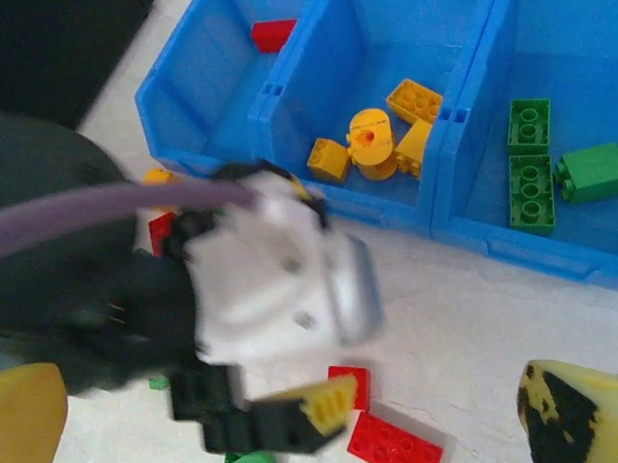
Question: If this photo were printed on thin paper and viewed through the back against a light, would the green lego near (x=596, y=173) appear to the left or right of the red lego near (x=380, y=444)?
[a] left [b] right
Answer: [a]

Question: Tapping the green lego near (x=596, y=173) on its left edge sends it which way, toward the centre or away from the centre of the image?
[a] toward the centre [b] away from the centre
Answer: [b]

